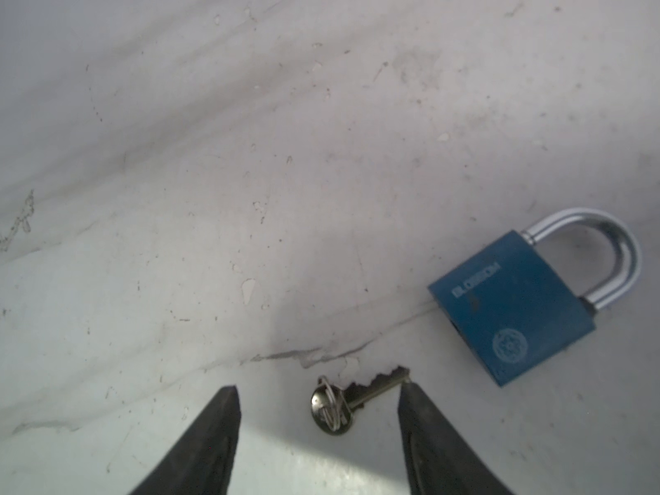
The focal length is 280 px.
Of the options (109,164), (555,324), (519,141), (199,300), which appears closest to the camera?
(555,324)

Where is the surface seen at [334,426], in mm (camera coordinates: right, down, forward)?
(2, 68, 115)

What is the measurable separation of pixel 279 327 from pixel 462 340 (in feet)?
0.245

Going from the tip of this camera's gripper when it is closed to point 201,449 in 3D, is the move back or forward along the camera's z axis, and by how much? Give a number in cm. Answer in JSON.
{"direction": "back", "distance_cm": 2.9}

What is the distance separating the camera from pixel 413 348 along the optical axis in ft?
0.369

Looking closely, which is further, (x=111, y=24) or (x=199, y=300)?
(x=111, y=24)

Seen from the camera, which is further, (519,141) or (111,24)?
(111,24)

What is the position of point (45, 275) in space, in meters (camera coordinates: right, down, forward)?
(-0.170, 0.016, 0.158)

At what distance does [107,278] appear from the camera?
0.148 meters

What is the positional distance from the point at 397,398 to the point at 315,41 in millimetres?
157

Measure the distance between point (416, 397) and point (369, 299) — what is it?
0.039 meters

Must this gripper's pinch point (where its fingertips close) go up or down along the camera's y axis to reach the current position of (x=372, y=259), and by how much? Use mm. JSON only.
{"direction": "up", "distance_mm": 43}

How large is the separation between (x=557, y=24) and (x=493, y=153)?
55 millimetres

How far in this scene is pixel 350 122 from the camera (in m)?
0.128

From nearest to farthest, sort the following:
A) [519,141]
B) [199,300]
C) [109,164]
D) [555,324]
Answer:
[555,324] → [519,141] → [199,300] → [109,164]

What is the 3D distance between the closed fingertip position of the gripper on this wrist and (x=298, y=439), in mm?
36

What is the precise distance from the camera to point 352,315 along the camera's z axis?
0.119m

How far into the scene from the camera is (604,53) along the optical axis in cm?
10.9

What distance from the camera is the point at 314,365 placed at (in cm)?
12.0

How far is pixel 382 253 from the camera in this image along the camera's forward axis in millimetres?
119

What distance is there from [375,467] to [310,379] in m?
0.039

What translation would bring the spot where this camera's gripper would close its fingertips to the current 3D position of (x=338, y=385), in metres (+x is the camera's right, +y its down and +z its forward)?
(0.009, 0.005, 0.021)

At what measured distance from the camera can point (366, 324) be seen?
0.384ft

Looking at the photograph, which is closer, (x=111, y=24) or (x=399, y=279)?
(x=399, y=279)

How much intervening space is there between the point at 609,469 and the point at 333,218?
12.3 centimetres

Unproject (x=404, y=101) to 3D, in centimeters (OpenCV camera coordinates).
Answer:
(3.3, -6.1, 12.4)

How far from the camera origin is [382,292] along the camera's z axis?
0.117 meters
